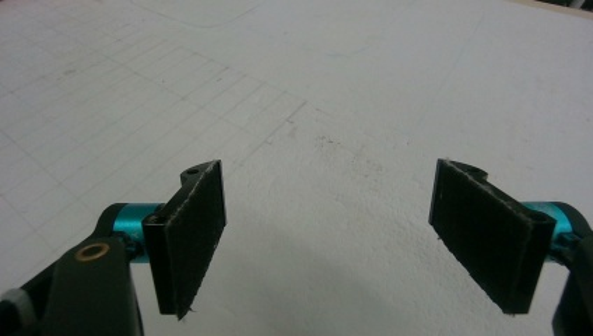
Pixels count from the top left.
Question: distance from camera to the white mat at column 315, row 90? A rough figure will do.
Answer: 229 millimeters

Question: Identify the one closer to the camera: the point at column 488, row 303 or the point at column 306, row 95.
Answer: the point at column 488, row 303

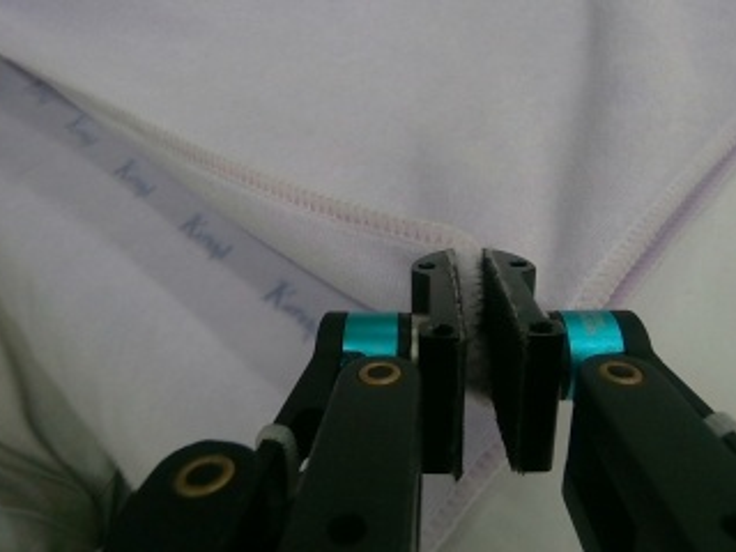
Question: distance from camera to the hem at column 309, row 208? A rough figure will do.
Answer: 148 millimeters

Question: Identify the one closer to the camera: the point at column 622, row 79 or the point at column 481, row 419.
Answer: the point at column 481, row 419

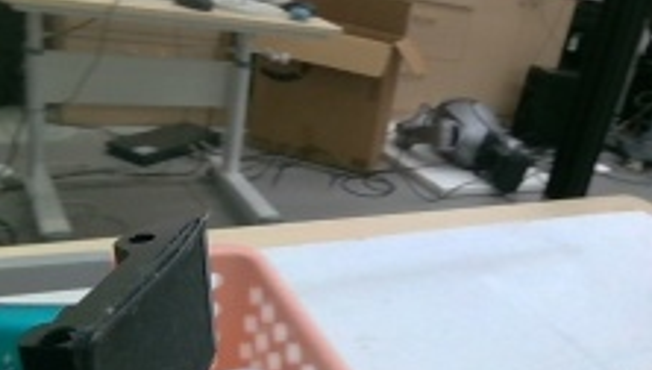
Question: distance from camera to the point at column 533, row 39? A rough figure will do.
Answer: 3327 millimeters

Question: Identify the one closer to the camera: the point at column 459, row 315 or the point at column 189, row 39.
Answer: the point at column 459, row 315

